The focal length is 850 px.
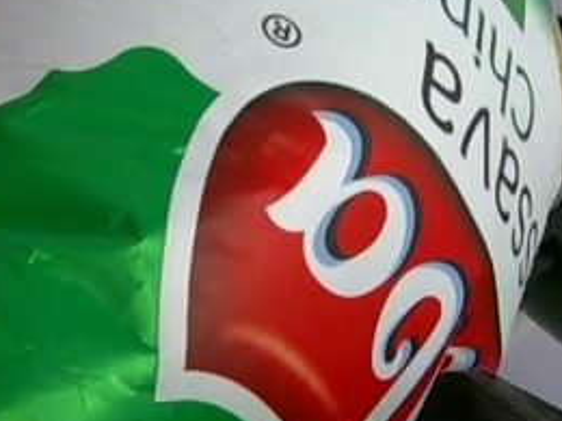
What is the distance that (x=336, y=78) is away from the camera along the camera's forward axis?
0.111m

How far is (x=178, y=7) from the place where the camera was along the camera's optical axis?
0.104 meters

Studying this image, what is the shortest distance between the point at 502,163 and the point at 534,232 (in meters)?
0.021

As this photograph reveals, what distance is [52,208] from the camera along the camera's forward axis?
0.087 meters

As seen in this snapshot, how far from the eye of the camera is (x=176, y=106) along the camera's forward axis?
97 millimetres

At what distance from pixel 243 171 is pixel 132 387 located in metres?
0.029

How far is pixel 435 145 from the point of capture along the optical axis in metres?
0.121

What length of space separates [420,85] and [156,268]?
53mm

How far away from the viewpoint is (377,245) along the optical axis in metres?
0.109

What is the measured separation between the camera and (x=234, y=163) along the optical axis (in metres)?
0.098

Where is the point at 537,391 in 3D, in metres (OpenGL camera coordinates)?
(0.207, -0.148, -0.686)

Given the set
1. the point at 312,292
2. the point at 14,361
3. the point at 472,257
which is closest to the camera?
the point at 14,361

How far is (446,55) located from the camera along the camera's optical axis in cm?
12.8

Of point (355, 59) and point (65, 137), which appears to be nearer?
point (65, 137)

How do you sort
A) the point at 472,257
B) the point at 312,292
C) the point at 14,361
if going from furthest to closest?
1. the point at 472,257
2. the point at 312,292
3. the point at 14,361

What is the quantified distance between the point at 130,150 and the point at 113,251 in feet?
0.042

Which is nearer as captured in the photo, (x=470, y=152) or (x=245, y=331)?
(x=245, y=331)

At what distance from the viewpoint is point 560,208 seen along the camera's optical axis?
224 millimetres

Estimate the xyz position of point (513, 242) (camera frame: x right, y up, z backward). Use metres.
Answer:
(0.037, -0.005, -0.139)

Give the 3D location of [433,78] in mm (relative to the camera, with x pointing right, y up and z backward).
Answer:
(21, 19, -124)

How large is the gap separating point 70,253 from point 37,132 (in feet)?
0.050

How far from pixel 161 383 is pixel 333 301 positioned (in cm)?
2.7

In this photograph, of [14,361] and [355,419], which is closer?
[14,361]
